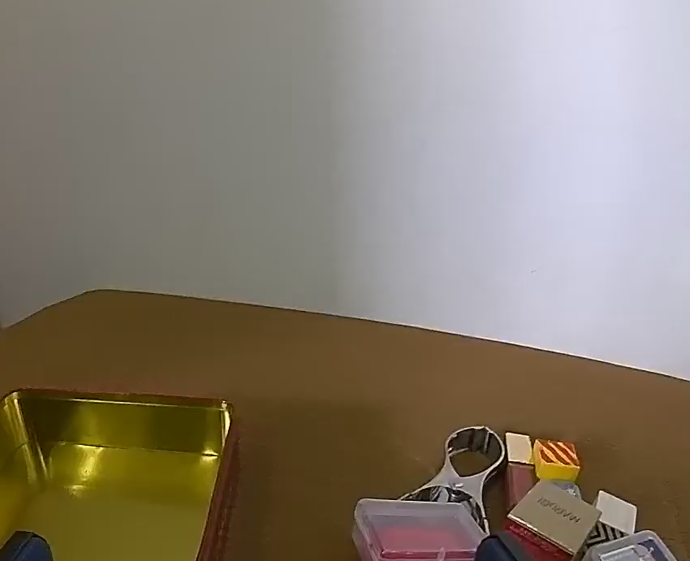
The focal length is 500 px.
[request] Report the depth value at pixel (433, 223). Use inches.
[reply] 21.9
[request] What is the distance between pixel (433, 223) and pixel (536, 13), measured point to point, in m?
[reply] 0.270
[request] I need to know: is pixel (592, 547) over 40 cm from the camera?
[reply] Nope.
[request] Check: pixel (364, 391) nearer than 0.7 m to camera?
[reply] Yep.
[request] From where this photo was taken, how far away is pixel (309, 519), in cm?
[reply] 28.6
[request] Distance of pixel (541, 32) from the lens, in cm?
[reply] 45.7
